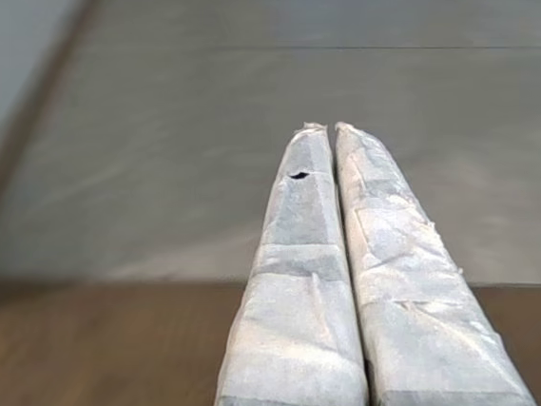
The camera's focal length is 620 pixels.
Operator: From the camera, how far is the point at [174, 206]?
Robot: approx. 1024mm
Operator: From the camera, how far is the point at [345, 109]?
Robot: approx. 1171mm
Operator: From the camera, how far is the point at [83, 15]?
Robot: approx. 1412mm
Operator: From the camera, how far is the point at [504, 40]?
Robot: approx. 1331mm
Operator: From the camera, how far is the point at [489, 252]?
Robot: approx. 936mm
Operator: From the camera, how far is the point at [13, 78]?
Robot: approx. 1103mm
